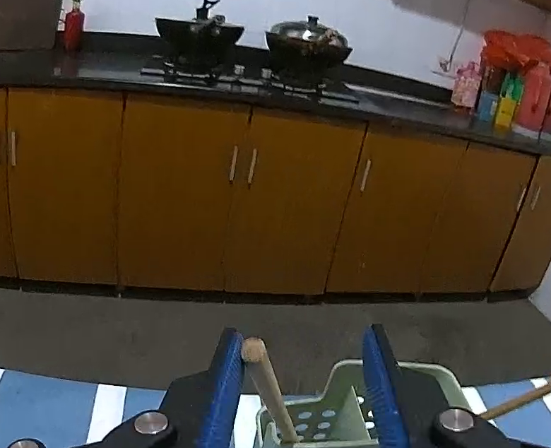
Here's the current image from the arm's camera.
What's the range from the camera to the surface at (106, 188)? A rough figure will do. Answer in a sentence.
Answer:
The depth is 1.3 meters.
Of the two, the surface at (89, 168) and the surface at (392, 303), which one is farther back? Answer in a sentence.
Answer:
The surface at (392, 303) is the farther one.
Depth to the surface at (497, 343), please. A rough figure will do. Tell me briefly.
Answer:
1.6 meters or so.
